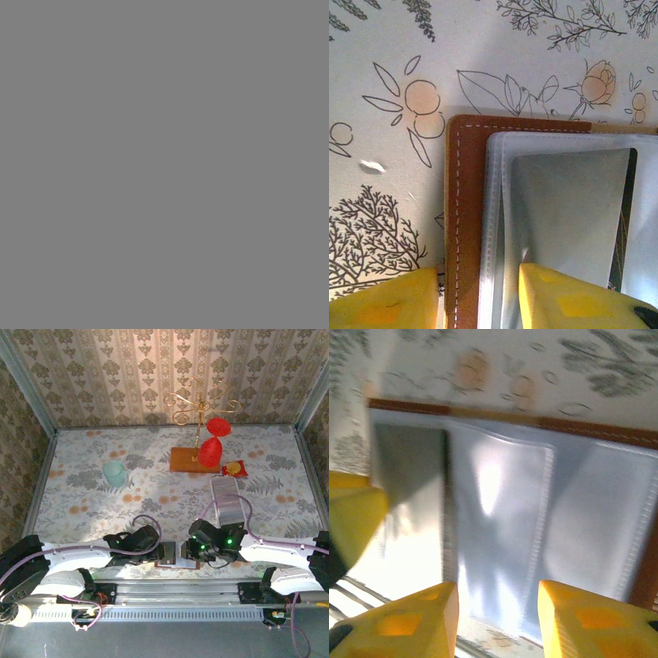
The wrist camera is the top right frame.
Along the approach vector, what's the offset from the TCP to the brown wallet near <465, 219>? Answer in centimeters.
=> 0.6 centimeters.
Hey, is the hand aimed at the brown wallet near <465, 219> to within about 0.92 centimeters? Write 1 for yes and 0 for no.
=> 0
